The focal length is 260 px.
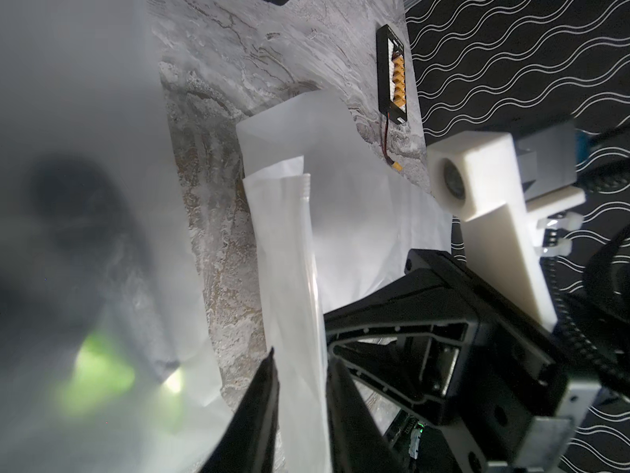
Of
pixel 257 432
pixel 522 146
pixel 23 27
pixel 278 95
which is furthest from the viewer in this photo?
pixel 278 95

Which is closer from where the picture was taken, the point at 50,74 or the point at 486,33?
the point at 50,74

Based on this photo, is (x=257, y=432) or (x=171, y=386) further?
(x=171, y=386)

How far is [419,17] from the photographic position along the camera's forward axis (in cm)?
59.7

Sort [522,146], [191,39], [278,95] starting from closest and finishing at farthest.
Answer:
[522,146] < [191,39] < [278,95]

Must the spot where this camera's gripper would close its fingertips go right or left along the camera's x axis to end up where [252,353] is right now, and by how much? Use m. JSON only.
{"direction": "left", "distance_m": 0.052}

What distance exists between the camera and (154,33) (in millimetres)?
188

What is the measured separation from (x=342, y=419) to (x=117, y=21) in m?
0.254

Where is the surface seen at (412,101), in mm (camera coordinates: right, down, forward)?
(197, -259, 539)

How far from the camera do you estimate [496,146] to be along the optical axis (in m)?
0.105

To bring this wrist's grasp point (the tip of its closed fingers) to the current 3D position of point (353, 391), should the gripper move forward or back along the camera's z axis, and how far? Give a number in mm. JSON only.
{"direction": "back", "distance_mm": 20}

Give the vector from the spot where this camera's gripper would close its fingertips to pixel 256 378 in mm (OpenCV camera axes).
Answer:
(-14, -5, -15)

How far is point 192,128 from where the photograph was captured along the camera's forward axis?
20.7 centimetres

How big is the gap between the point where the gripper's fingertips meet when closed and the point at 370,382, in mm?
76

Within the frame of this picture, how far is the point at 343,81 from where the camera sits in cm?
36.8

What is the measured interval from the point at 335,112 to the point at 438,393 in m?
0.308

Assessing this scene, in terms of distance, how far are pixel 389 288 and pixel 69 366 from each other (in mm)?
179

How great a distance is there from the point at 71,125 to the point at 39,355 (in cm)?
12.2

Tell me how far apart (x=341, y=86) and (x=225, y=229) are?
26.1cm

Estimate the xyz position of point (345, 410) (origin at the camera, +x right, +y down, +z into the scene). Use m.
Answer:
(0.008, 0.042, 0.070)

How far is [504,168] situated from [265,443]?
0.123 metres

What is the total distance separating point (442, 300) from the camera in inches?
5.47

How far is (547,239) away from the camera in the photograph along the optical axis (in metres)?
0.124

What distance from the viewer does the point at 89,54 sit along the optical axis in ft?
0.521

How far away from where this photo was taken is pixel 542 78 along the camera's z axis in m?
0.475

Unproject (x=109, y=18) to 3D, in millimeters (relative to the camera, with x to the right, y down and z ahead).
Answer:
(-141, -139, 167)
